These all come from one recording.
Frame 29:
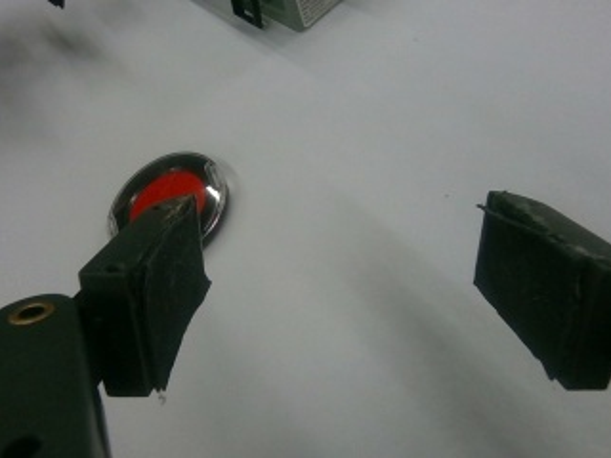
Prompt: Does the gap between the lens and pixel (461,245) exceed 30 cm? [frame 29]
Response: no

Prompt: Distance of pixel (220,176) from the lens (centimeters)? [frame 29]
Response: 19.8 cm

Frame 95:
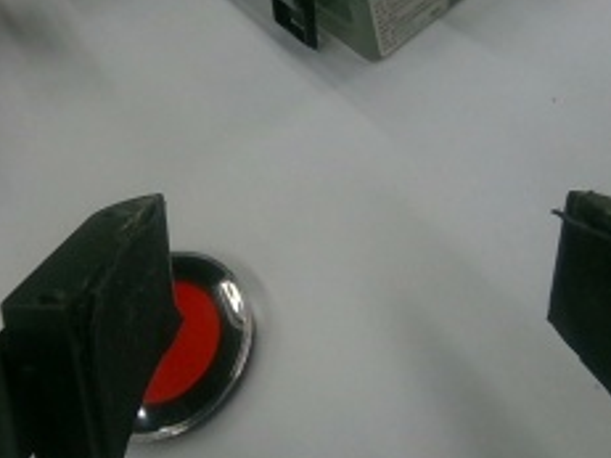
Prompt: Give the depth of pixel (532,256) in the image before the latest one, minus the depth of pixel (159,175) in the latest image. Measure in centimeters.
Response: -14.5 cm

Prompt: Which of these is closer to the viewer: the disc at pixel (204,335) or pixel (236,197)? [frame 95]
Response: the disc at pixel (204,335)

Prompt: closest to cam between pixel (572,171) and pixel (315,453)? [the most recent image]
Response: pixel (315,453)

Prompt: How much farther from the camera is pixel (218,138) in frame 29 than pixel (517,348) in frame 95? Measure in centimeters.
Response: 6.8 cm

